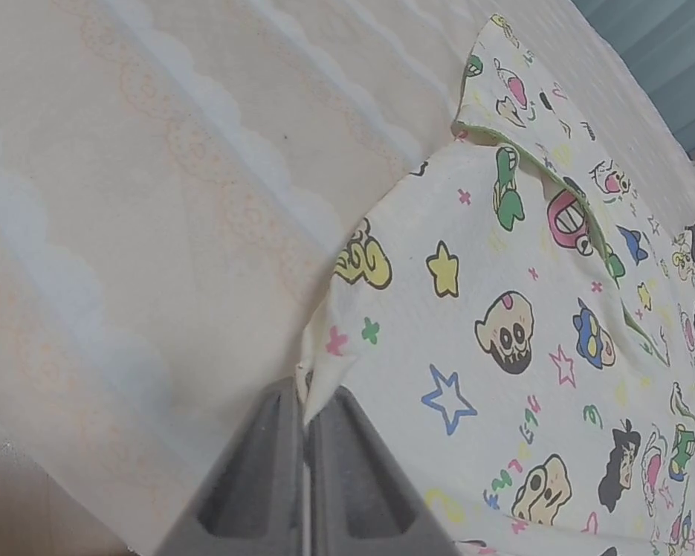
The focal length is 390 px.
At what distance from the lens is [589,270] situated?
223mm

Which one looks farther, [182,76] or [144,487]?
[182,76]

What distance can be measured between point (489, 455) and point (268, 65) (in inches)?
7.28

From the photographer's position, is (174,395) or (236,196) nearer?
(174,395)

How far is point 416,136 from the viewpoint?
0.196 meters

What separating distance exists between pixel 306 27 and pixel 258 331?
0.161 meters

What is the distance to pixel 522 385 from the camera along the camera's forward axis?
16.6 cm

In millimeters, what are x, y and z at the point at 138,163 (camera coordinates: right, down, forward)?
(-67, -34, 109)

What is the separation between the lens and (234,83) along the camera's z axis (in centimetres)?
13.8

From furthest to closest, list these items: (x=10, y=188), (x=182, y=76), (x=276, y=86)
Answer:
(x=276, y=86) > (x=182, y=76) > (x=10, y=188)

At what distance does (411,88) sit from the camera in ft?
0.694

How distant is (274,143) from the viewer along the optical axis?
0.141m

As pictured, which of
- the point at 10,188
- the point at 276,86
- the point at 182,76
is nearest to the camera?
the point at 10,188

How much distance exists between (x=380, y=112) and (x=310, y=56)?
46 mm

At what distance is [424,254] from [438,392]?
1.94 inches

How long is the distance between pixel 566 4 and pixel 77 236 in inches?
48.79

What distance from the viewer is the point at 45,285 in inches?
3.54

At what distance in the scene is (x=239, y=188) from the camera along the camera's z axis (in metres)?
0.127

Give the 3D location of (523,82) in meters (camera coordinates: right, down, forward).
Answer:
(0.166, -0.169, 0.308)

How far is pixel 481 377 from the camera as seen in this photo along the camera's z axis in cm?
15.1

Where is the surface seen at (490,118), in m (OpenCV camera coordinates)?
(0.097, -0.101, 0.234)

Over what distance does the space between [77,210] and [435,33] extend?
286 mm

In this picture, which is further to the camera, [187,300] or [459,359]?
[459,359]
